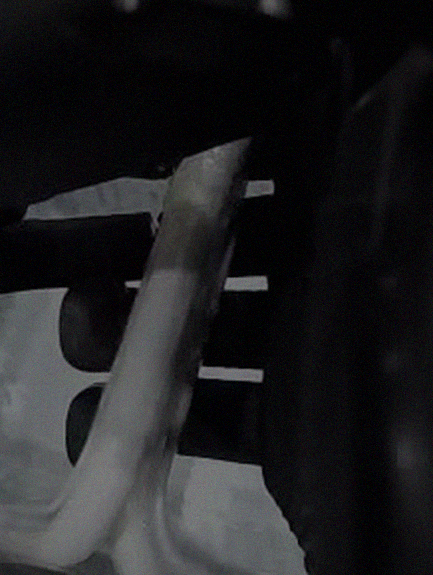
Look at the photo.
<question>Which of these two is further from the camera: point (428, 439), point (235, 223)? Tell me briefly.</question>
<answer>Depth comparison of point (428, 439) and point (235, 223): the farther is point (235, 223).</answer>
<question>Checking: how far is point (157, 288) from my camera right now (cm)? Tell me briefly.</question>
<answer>From the viewpoint of this photo, point (157, 288) is 9.1 centimeters away.</answer>
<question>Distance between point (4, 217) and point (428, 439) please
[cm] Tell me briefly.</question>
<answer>The distance of point (4, 217) from point (428, 439) is about 7.9 centimeters.</answer>
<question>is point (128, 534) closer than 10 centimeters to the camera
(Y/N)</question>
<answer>Y</answer>
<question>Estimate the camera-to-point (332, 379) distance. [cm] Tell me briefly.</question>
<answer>The estimated depth of point (332, 379) from the camera is 6.0 centimeters.</answer>
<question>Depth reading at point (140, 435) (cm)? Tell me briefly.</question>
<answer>Point (140, 435) appears at a camera distance of 8.3 centimeters.</answer>
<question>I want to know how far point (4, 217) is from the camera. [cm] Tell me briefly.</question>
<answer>Point (4, 217) sits 10.4 centimeters from the camera.</answer>
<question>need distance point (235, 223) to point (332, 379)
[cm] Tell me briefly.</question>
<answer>Taking depth into account, point (235, 223) and point (332, 379) are 4.4 centimeters apart.</answer>
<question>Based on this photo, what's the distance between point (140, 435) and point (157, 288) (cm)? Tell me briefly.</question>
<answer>The real-world distance between point (140, 435) and point (157, 288) is approximately 2.2 centimeters.</answer>
